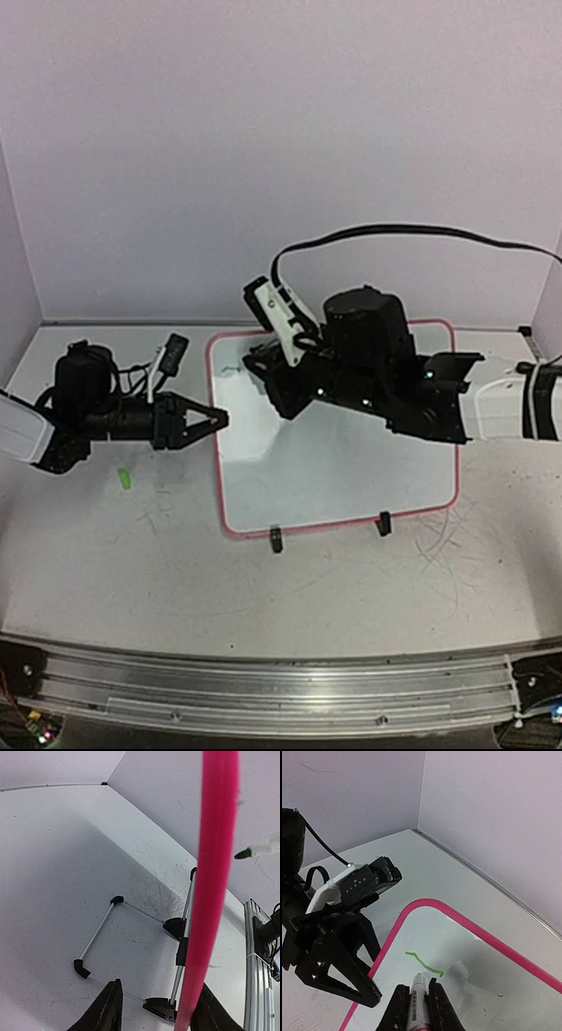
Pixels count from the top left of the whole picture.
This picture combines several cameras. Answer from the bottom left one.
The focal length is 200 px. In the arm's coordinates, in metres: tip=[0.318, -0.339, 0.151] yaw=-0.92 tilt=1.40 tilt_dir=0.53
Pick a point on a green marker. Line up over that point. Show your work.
Green marker: at (279, 841)
Spot straight below the gripper: (80, 1025)
Offset right in the image ≈ 0.000 m
Offset up in the image ≈ 0.024 m
Image right, in the arm's axes = (cos(yaw), sin(yaw)) = (cos(-0.92), sin(-0.92)) = (0.606, -0.796)
Image up, in the arm's axes = (-sin(yaw), cos(yaw)) = (0.796, 0.606)
Move = offset right * image right + offset up * image up = 0.000 * (0.606, -0.796) + 0.024 * (0.796, 0.606) = (0.019, 0.015) m
Goal = tip + move = (0.318, -0.339) + (0.019, 0.015) = (0.337, -0.324) m
Length of the move = sqrt(0.019^2 + 0.015^2) = 0.024 m
Lined up before moving (within 0.02 m)? 0.024 >= 0.02, so no
